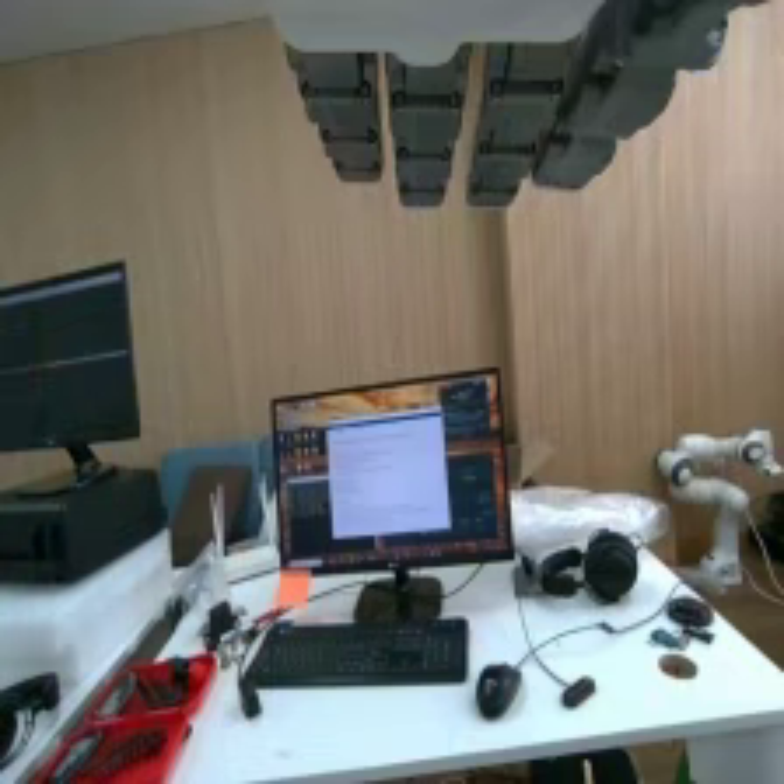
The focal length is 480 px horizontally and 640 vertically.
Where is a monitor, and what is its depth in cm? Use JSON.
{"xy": [299, 498], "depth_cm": 111.5}
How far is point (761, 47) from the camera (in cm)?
254.1
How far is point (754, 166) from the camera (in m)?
2.55
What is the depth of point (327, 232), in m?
2.69
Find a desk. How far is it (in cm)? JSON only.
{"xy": [316, 715], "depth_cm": 82.9}
